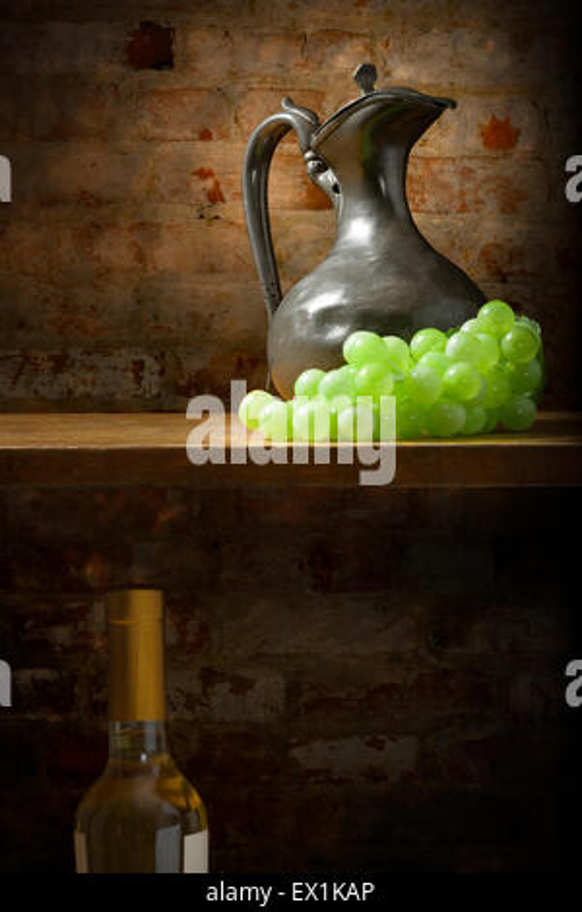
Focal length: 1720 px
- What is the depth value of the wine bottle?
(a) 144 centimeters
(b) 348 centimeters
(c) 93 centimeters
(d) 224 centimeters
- (c) 93 centimeters
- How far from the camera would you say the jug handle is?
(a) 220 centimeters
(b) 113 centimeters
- (b) 113 centimeters
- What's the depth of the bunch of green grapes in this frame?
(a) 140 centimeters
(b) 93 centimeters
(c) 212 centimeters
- (b) 93 centimeters
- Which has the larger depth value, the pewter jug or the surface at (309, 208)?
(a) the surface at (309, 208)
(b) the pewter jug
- (a) the surface at (309, 208)
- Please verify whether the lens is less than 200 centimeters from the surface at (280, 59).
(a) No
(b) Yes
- (b) Yes
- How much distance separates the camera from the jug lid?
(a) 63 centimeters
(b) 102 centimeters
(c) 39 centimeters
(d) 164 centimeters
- (b) 102 centimeters
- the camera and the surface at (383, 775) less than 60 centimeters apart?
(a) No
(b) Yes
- (a) No
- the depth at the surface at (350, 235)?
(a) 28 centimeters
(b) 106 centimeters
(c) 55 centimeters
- (b) 106 centimeters
